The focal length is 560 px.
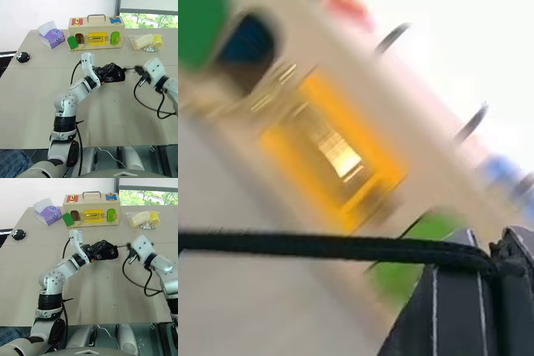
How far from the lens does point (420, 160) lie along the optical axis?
1.166ft

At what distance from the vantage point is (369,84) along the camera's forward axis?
14.63 inches

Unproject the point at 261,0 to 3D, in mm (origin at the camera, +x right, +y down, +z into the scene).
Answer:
(-64, -124, 398)

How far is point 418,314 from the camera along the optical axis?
7.1cm

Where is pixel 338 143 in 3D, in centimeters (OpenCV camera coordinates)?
(-1.1, -2.3, 37.9)

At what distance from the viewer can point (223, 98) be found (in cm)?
41.3

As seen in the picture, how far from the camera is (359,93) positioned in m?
0.37

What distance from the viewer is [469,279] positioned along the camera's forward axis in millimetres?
75

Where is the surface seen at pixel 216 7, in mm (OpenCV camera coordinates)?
(-94, -117, 395)

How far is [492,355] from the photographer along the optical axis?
6.4cm

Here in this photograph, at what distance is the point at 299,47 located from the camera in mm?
389

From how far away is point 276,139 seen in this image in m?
0.40
